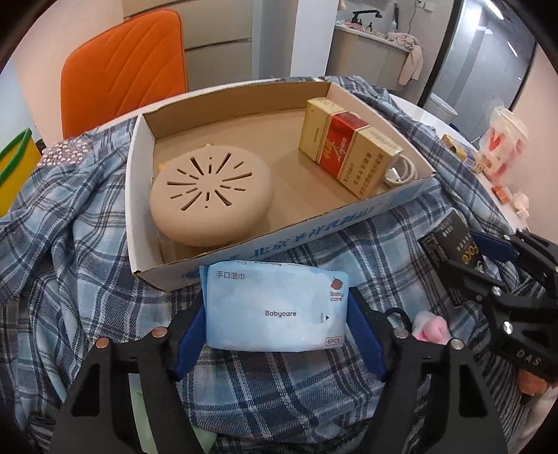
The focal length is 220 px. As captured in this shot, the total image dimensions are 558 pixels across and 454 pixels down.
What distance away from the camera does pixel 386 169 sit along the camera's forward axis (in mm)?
139

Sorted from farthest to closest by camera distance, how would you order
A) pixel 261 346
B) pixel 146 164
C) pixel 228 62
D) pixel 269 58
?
1. pixel 269 58
2. pixel 228 62
3. pixel 146 164
4. pixel 261 346

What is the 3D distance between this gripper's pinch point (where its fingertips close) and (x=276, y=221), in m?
0.052

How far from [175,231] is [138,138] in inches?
4.64

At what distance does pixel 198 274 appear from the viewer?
11.8 cm

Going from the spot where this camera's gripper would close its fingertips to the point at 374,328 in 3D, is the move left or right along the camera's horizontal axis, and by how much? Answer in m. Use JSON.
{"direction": "right", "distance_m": 0.041}

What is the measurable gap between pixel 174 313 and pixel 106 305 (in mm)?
51

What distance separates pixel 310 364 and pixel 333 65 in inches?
59.00

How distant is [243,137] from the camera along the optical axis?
0.680 ft

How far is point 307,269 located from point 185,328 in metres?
0.065

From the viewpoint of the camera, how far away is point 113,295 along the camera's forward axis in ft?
0.371

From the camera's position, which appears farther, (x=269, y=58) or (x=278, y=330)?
(x=269, y=58)

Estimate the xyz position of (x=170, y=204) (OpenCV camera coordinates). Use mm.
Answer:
(-63, -17, 113)

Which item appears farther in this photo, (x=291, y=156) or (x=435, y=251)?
(x=291, y=156)

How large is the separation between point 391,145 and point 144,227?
7.25 inches

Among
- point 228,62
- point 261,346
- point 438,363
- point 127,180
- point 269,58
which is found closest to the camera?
point 438,363

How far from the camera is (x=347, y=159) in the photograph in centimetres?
16.3

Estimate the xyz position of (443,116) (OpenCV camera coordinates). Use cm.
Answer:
(169.9, -119.3, 145.1)

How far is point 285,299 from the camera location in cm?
10.0

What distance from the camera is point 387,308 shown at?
0.125 metres

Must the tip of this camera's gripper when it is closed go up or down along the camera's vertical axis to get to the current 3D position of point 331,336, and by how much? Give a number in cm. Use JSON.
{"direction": "down", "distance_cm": 1.9}

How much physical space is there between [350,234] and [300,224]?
5.8cm

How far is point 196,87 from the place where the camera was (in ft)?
2.447

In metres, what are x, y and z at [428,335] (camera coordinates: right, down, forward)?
(0.093, 0.063, 0.097)

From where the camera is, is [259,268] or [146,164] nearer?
[259,268]

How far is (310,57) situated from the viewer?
875 mm

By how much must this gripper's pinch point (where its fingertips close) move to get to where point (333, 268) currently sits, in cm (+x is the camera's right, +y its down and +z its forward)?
(3.8, -1.1, 1.0)
